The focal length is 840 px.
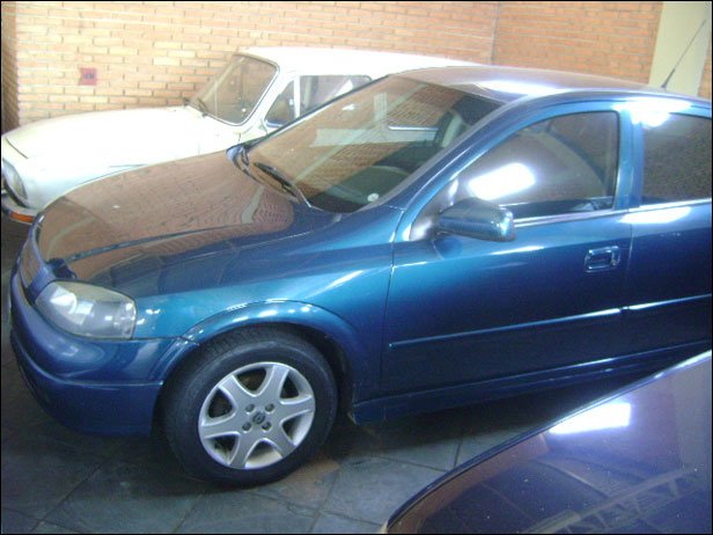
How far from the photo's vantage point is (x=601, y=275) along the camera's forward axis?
12.0 feet

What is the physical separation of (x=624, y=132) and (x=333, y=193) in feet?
4.44

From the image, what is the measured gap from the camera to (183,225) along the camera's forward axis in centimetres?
335

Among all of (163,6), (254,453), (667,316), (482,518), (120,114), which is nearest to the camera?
(482,518)

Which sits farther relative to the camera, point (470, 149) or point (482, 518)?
point (470, 149)

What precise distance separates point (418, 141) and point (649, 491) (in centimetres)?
220

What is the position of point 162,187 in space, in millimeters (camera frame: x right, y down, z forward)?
(-893, -371, 3848)

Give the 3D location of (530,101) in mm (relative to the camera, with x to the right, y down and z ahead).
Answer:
(750, -715, 3594)

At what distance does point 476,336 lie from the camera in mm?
3445

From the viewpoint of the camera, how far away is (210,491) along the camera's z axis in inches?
126

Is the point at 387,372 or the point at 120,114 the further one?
the point at 120,114

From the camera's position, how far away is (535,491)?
1855mm

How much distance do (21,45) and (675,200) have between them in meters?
6.16

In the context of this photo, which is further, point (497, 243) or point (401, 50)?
point (401, 50)

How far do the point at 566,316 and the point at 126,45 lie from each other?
589cm

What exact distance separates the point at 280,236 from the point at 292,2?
19.7ft

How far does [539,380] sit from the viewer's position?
3705 millimetres

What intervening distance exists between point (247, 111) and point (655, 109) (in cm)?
306

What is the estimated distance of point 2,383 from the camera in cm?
381

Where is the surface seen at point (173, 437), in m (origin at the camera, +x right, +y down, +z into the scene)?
(-0.67, 0.62, 3.04)

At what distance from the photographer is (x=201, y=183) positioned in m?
3.84

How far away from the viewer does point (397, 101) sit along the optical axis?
4.05 meters

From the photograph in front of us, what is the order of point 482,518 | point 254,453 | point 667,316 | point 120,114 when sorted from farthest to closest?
point 120,114 > point 667,316 > point 254,453 > point 482,518
